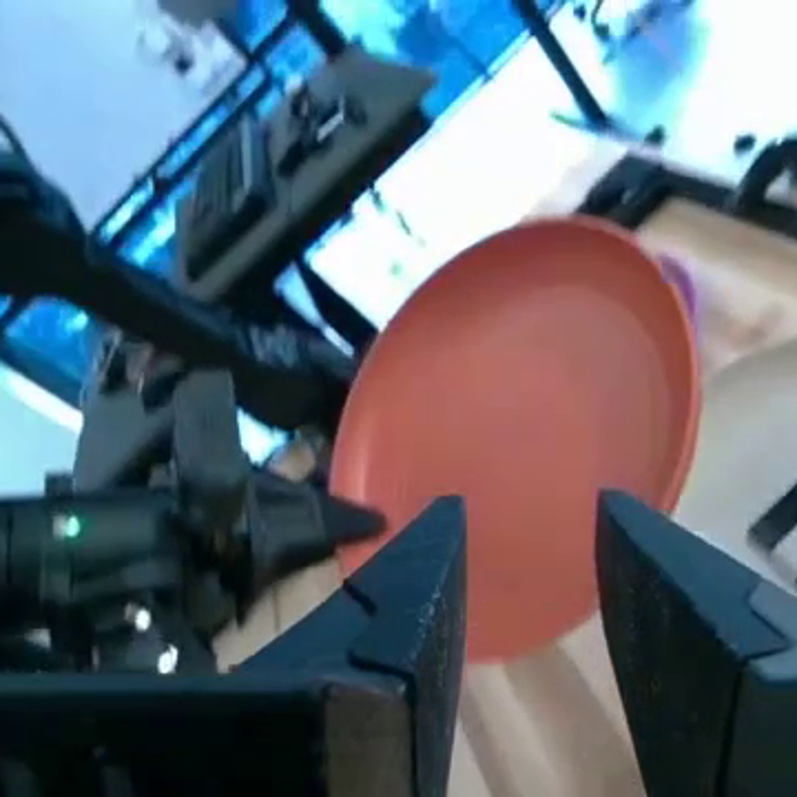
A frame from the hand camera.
Measured along the approach axis, the fingertips are short of the orange plate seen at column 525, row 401 by twenty-three centimetres.
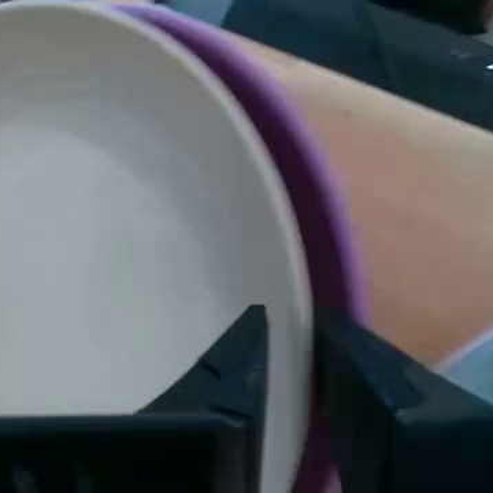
Measured along the approach axis, the fingertips are short of the cream-white plate seen at column 52, row 233 by five centimetres.
